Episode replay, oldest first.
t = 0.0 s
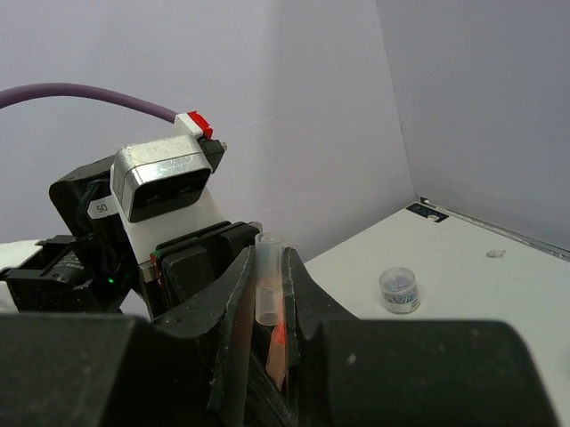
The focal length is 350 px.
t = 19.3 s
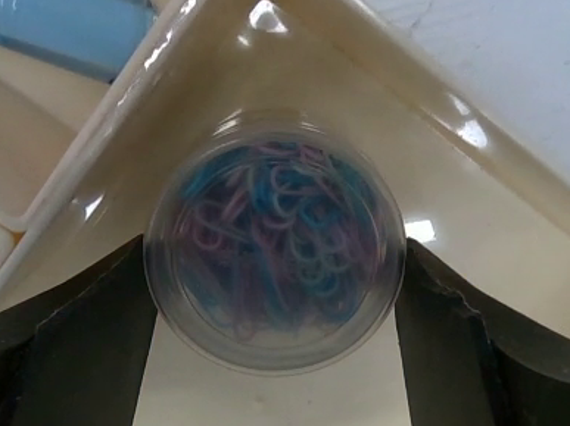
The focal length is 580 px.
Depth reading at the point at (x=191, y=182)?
13.1 centimetres

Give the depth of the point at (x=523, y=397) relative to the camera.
6.6 centimetres

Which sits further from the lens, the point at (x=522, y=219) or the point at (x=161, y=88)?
The point at (x=522, y=219)

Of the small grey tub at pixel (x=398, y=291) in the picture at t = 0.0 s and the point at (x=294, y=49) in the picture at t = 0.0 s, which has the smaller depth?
The small grey tub at pixel (x=398, y=291) in the picture at t = 0.0 s

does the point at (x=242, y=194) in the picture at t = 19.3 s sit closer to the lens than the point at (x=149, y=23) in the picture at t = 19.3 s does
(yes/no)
Yes

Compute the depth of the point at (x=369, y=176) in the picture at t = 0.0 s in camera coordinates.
83.7 centimetres

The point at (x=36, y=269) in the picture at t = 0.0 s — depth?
27.6 centimetres

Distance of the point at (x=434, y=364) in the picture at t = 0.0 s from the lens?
3.2 centimetres

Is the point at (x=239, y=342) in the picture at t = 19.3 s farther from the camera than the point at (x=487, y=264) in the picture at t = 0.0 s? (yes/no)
No

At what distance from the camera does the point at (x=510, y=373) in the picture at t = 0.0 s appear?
3.1 centimetres

